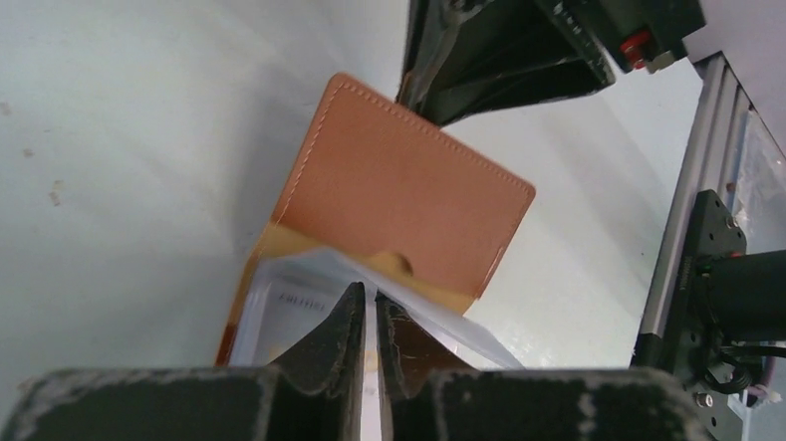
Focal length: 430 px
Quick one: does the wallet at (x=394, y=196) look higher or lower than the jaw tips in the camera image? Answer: Higher.
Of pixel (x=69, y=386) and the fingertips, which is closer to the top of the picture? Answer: The fingertips.
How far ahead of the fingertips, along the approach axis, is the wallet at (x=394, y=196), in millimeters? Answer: 36 millimeters forward.
